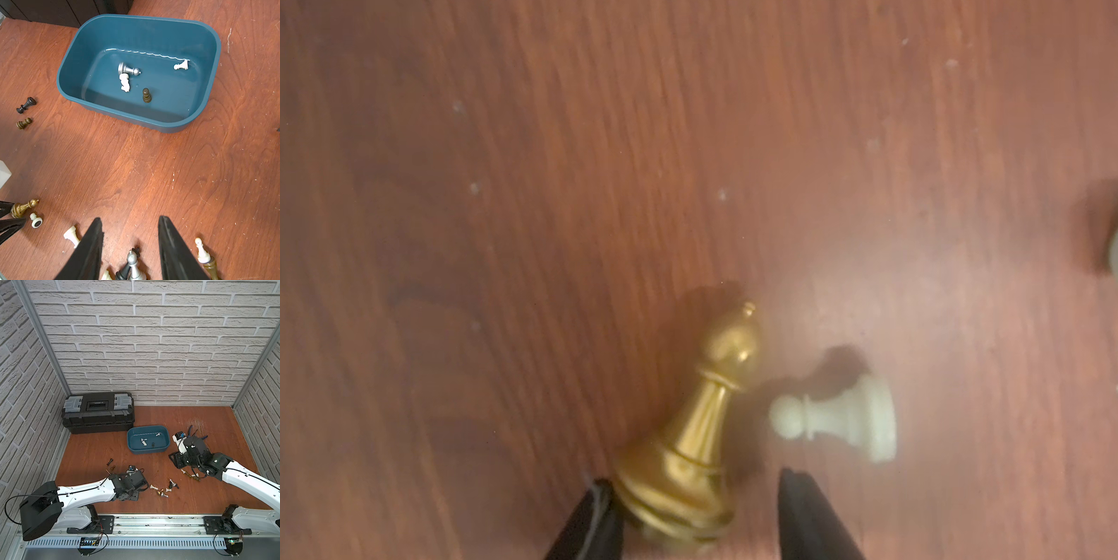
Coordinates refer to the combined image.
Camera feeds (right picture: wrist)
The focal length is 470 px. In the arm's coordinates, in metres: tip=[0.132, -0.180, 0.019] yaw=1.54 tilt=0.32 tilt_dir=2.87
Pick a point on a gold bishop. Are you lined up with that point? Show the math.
Gold bishop: pixel (698, 432)
Where the gripper would land: (707, 483)
Error right in the picture: about -0.002 m
Error up in the picture: about 0.010 m
Picture right, in the arm's axes = (cos(yaw), sin(yaw)) = (cos(1.54), sin(1.54)) = (0.031, 1.000)
Picture up, in the arm's axes = (-sin(yaw), cos(yaw)) = (-1.000, 0.031)
Move = error right * picture right + error up * picture up = -0.002 * (0.031, 1.000) + 0.010 * (-1.000, 0.031) = (-0.010, -0.002) m
New position = tip + move = (0.132, -0.180) + (-0.010, -0.002) = (0.122, -0.182) m
Length of the move = sqrt((-0.010)^2 + (-0.002)^2) = 0.010 m
Lined up (within 0.02 m)? 0.010 < 0.02, so yes
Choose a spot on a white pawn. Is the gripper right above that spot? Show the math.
White pawn: pixel (841, 417)
Where the gripper would land: (707, 483)
Error right in the picture: about 0.029 m
Error up in the picture: about 0.009 m
Picture right, in the arm's axes = (cos(yaw), sin(yaw)) = (cos(1.54), sin(1.54)) = (0.031, 1.000)
Picture up, in the arm's axes = (-sin(yaw), cos(yaw)) = (-1.000, 0.031)
Move = error right * picture right + error up * picture up = 0.029 * (0.031, 1.000) + 0.009 * (-1.000, 0.031) = (-0.008, 0.029) m
New position = tip + move = (0.132, -0.180) + (-0.008, 0.029) = (0.124, -0.151) m
Length of the move = sqrt((-0.008)^2 + 0.029^2) = 0.030 m
Lined up (within 0.02 m)? 0.030 >= 0.02, so no
